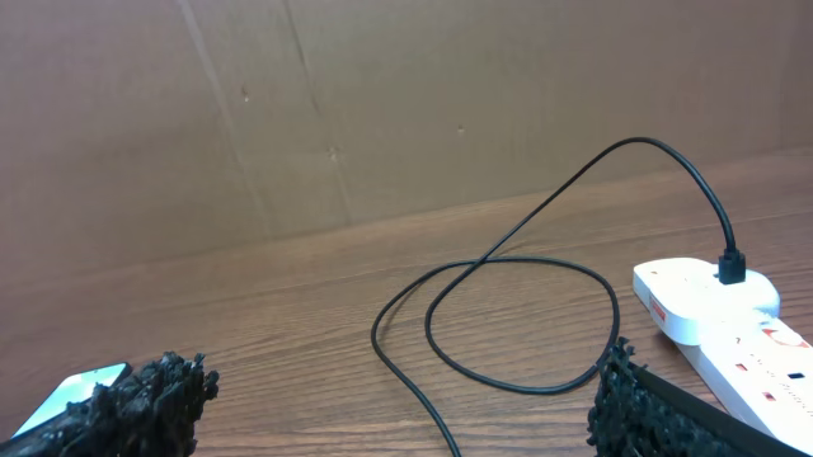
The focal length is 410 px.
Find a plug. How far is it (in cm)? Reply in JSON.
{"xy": [732, 259], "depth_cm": 26.7}
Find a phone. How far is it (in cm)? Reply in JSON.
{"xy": [74, 389], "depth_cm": 42.3}
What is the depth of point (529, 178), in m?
0.610
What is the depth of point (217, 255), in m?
0.680
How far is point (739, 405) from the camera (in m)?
0.244
